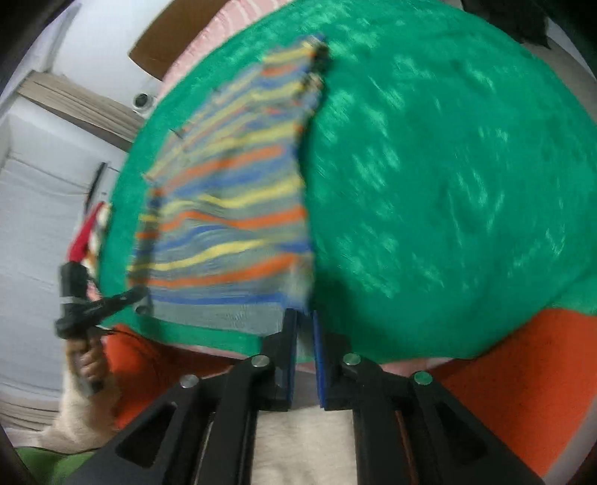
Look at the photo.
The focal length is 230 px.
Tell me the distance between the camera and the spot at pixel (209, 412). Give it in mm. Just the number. 62
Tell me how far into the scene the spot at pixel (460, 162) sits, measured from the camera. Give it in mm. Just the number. 119
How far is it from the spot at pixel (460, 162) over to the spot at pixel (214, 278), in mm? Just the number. 226
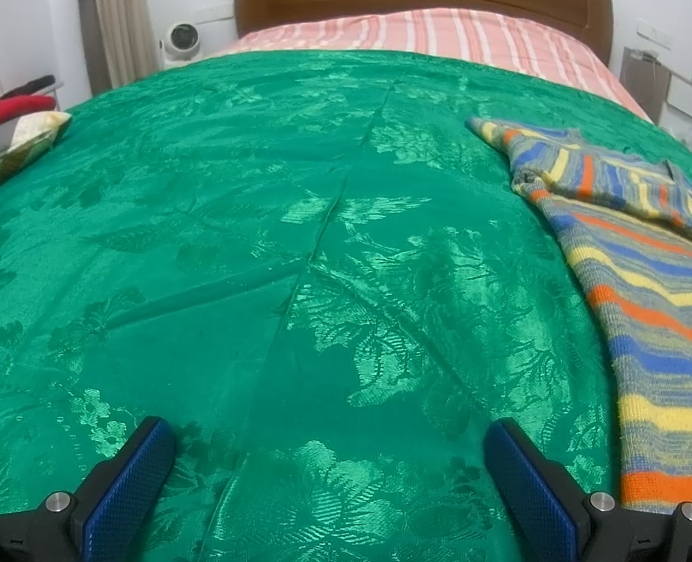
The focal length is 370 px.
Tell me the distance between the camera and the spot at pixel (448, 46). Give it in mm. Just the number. 1125
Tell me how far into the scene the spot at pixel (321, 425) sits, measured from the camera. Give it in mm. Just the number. 107
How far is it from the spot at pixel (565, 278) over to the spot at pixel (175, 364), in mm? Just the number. 179
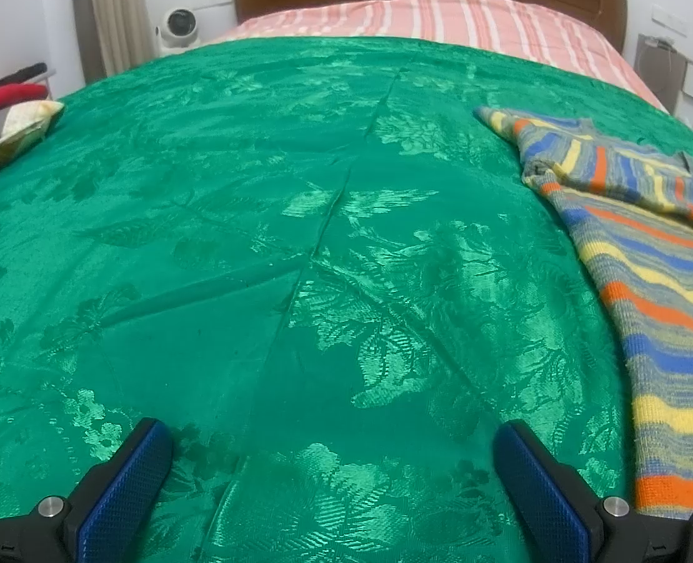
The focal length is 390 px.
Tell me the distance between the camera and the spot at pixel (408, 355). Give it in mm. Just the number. 128
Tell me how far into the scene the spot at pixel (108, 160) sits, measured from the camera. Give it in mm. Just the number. 272
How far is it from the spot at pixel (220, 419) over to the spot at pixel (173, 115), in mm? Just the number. 355
